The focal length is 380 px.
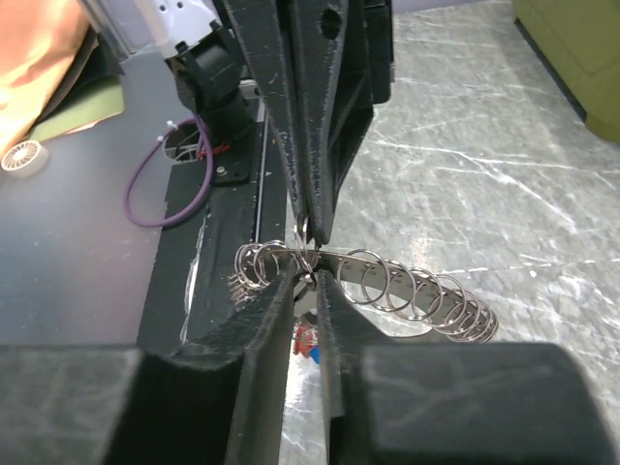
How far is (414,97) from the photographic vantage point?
0.542 meters

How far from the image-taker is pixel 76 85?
2.162 ft

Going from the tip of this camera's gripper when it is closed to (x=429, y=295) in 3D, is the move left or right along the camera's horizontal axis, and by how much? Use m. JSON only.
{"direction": "right", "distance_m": 0.056}

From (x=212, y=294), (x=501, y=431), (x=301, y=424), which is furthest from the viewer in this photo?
(x=212, y=294)

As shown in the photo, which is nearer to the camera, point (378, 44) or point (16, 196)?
point (378, 44)

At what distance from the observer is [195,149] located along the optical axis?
0.542 metres

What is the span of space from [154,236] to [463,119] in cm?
42.7

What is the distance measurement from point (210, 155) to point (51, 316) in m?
0.269

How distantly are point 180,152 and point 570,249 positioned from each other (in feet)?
1.634

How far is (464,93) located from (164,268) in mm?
460

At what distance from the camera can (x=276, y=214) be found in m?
0.466

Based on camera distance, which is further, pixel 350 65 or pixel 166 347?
pixel 166 347

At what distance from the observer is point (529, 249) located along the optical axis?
39.0 cm

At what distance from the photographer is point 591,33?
0.409m

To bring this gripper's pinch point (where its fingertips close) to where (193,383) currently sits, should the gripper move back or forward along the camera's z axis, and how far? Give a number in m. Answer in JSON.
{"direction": "back", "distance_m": 0.104}

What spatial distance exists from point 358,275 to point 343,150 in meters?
0.059

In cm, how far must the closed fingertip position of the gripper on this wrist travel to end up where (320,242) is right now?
1.8

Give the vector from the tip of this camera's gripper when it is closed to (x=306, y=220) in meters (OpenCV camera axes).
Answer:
(0.001, -0.023, 0.005)

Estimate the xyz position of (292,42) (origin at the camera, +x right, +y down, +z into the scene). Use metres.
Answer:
(-0.009, -0.069, 0.138)

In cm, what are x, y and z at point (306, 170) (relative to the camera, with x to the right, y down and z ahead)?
(-0.4, -2.3, 14.8)

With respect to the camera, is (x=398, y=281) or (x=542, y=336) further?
(x=542, y=336)

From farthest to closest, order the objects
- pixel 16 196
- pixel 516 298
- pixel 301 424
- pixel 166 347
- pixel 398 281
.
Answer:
pixel 16 196 > pixel 166 347 > pixel 516 298 > pixel 301 424 > pixel 398 281

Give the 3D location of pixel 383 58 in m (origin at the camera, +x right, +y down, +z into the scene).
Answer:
(0.030, -0.079, 0.173)

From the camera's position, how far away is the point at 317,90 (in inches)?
5.46

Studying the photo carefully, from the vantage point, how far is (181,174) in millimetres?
520

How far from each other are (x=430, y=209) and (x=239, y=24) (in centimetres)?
34.2

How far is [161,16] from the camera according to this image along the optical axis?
1.284 ft
